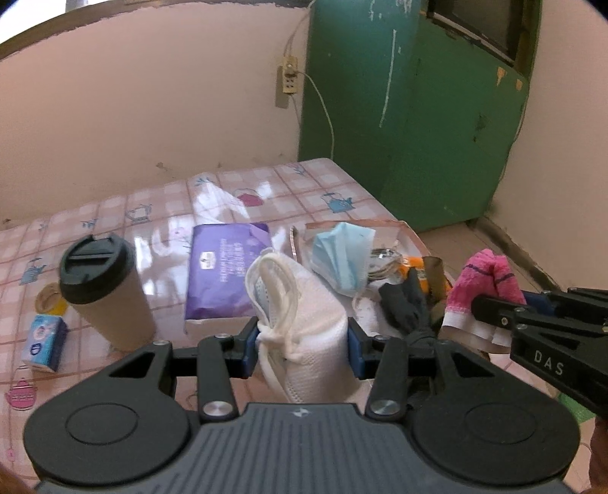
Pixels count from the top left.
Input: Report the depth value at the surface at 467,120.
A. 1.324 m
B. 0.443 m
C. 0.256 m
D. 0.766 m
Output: D. 0.766 m
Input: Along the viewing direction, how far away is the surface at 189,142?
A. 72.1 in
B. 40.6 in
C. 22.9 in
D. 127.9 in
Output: B. 40.6 in
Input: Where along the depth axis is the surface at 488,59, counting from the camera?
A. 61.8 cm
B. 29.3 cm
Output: A. 61.8 cm
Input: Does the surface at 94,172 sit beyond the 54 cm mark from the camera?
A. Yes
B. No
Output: A. Yes
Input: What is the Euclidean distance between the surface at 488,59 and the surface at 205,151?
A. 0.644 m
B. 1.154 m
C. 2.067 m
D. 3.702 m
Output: B. 1.154 m
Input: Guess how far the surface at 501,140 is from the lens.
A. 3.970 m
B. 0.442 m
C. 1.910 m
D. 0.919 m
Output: D. 0.919 m
